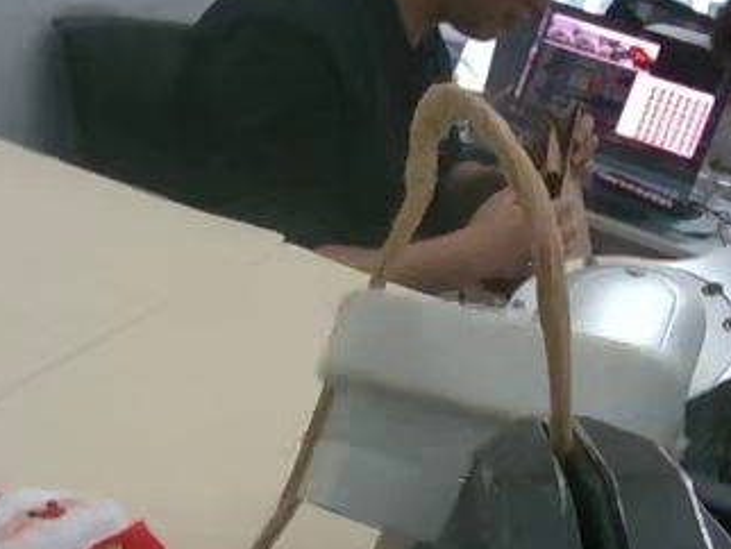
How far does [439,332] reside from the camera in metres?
0.12

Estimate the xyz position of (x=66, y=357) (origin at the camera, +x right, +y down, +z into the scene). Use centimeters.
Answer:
(-16.5, 4.7, 51.3)

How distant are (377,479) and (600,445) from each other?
5.1 centimetres

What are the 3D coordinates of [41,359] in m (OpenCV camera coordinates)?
(-0.175, 0.048, 0.504)

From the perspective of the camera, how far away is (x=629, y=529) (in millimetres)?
66

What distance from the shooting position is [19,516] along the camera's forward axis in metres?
0.32

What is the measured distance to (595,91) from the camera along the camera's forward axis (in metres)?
1.44

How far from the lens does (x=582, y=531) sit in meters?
0.07

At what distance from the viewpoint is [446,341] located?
11.9cm

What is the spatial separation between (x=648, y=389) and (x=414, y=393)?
0.03 metres

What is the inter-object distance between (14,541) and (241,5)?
77.6cm

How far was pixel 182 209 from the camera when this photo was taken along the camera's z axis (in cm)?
81.3

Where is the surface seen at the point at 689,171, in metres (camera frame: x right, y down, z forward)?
(0.503, -0.161, 1.382)

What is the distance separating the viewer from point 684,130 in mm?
1382

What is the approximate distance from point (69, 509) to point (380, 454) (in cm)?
23.4

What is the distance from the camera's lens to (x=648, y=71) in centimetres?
140.3

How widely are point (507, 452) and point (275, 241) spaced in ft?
2.39
